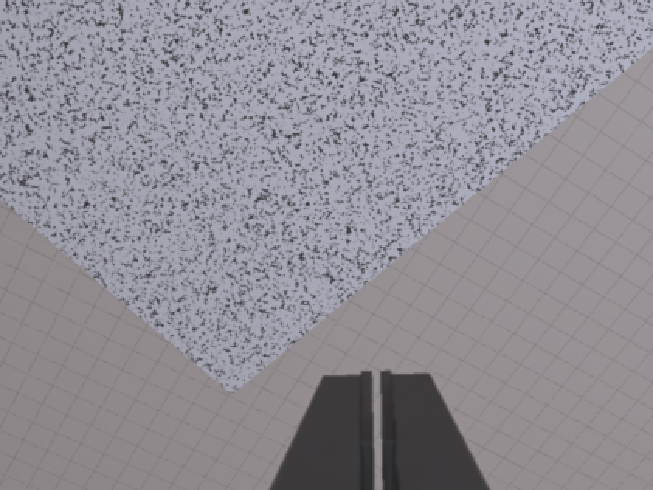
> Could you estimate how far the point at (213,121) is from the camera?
314 millimeters.
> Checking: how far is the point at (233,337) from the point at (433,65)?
150 millimeters.
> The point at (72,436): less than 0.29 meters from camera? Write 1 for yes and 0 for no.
0
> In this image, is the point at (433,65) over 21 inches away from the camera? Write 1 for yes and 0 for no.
0
